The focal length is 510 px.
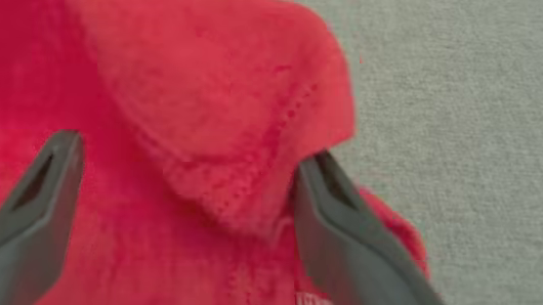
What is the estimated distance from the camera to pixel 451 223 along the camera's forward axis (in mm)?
186

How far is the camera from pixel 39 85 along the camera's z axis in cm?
13.5

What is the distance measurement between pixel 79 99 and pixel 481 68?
176mm

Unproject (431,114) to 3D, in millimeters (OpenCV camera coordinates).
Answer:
(61, -16, 213)

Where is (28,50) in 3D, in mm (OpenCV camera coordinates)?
(-67, -28, 130)

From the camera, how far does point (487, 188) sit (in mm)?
199

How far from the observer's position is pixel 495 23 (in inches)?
10.25

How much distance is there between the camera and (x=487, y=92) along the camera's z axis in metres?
0.23

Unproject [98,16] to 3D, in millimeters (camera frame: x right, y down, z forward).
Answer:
(-44, -35, 123)

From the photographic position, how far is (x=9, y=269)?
0.07 meters

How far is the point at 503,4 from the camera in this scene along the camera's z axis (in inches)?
10.77

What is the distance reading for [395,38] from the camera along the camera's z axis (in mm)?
235

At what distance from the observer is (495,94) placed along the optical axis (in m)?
0.23

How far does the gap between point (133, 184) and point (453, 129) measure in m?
0.13

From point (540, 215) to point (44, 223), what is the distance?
0.17 m
